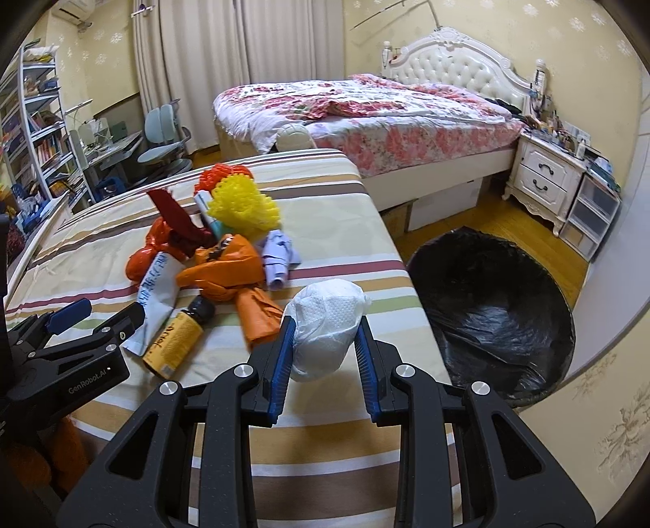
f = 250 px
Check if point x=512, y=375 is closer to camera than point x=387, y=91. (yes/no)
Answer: Yes
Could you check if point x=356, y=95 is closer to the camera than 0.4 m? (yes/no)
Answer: No
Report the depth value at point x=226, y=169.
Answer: Looks like 0.266 m.
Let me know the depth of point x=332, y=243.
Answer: Roughly 0.237 m from the viewpoint.
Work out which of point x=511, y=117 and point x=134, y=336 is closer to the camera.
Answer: Point x=134, y=336, by the look of it.
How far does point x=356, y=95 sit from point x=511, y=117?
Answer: About 1.087 m, straight-line.
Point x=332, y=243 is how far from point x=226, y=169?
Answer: approx 0.158 m
